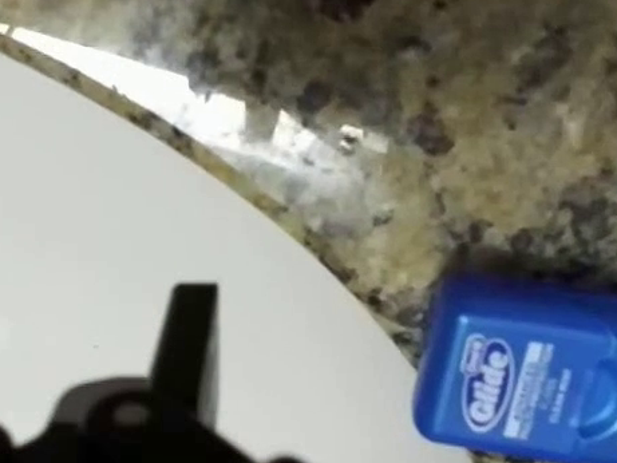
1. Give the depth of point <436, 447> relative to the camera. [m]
0.246 m.
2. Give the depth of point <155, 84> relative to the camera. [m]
0.206 m.
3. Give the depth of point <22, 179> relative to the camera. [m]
0.221 m.
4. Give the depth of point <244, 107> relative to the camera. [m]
0.207 m.
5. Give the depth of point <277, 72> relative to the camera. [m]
0.203 m.
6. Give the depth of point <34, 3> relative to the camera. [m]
0.200 m.
